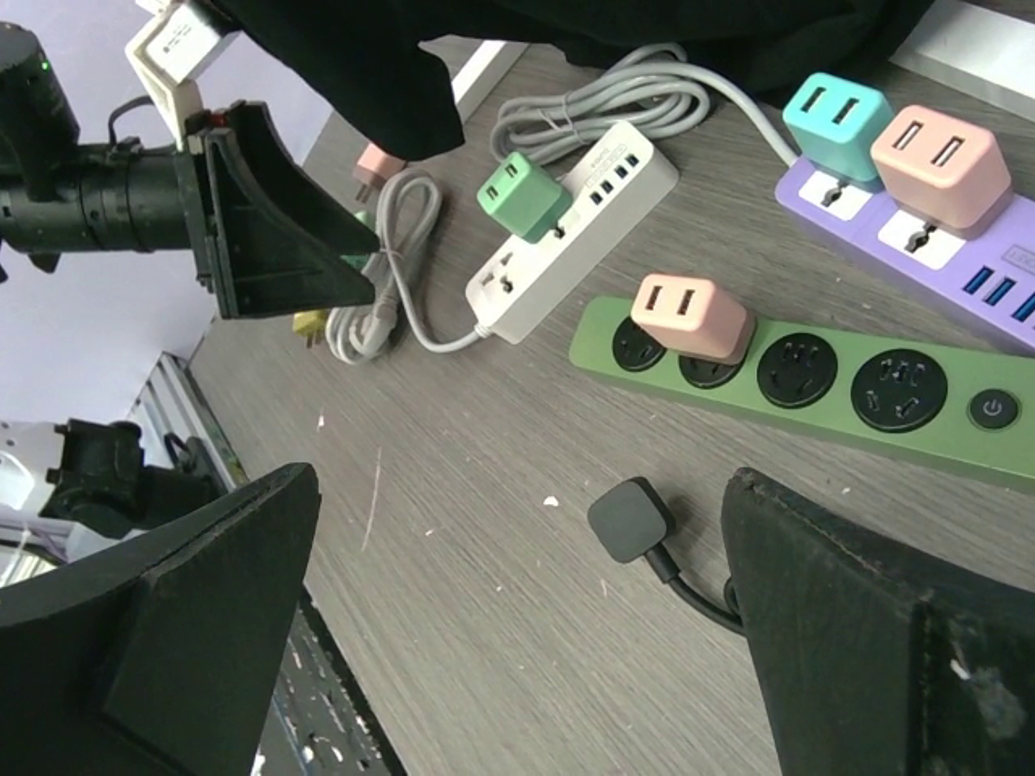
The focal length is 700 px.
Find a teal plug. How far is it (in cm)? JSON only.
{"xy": [838, 113], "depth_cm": 29.4}
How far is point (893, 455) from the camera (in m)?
0.300
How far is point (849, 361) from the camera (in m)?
0.305
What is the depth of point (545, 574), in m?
0.410
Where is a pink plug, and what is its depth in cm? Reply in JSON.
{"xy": [691, 316], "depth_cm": 30.7}
